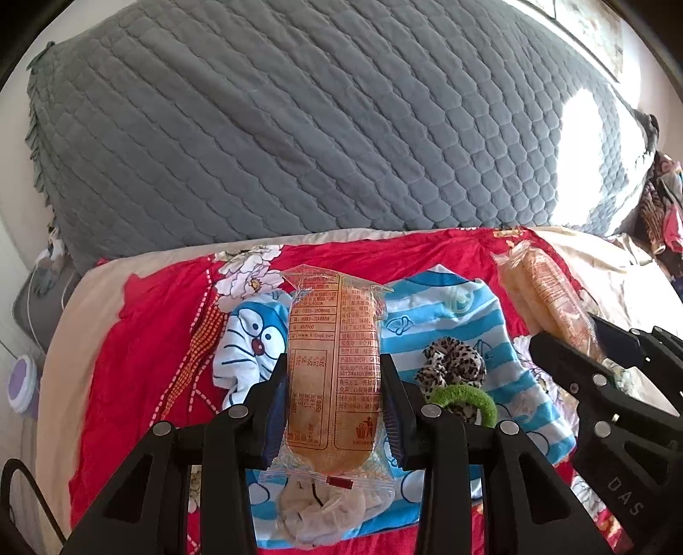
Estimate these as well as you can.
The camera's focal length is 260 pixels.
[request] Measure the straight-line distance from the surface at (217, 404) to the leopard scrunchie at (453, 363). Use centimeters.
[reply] 25.3
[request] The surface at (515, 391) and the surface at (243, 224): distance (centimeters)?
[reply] 48.9
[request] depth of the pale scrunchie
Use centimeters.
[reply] 13.7
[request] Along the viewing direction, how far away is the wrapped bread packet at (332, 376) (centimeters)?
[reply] 9.5
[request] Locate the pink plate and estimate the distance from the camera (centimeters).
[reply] no pink plate in this image
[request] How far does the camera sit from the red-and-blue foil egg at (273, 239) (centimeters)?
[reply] not visible
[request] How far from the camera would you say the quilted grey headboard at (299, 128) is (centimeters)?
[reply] 36.5
